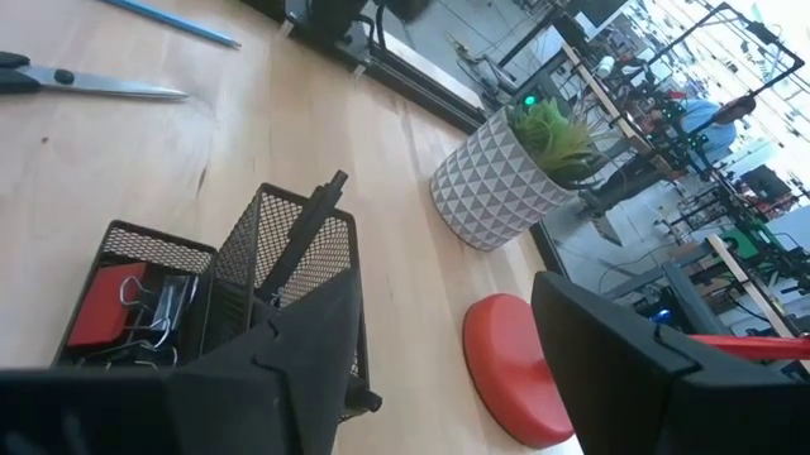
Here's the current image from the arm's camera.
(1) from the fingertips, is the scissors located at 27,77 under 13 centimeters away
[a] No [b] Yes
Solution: a
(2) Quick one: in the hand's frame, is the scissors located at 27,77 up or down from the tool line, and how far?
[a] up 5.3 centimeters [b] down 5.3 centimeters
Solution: a
